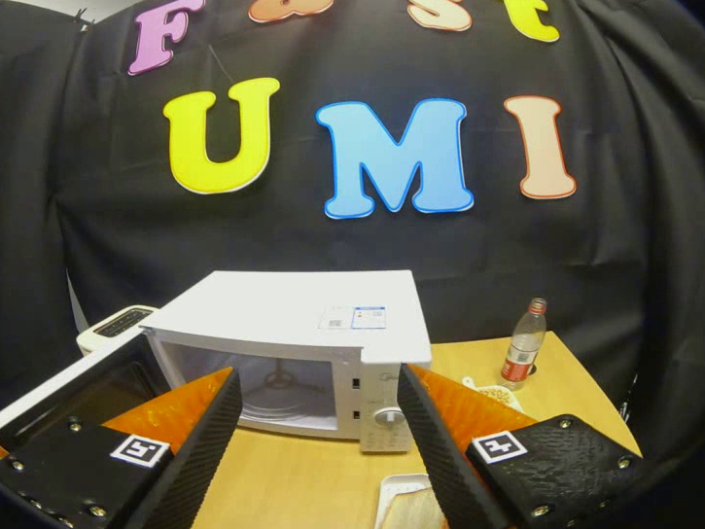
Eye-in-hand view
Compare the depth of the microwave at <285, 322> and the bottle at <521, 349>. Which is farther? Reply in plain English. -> The bottle is more distant.
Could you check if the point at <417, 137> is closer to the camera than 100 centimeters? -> Yes.
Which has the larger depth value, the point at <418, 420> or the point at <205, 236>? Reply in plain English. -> The point at <205, 236> is more distant.
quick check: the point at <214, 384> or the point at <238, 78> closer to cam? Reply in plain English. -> Should be the point at <214, 384>.
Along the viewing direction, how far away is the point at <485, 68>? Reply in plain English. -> About 56.1 centimeters from the camera.
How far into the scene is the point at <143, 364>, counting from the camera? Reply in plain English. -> Depth: 35.5 centimeters.
